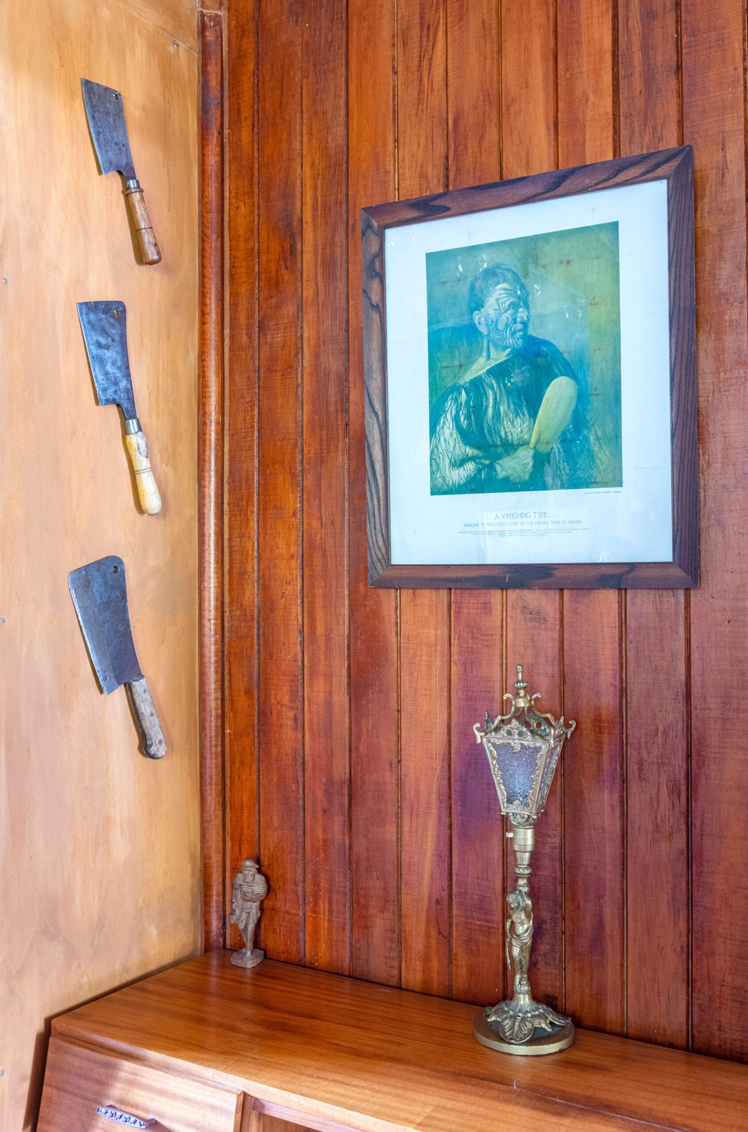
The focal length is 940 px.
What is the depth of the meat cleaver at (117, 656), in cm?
148.0
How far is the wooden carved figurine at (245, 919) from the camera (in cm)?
159.3
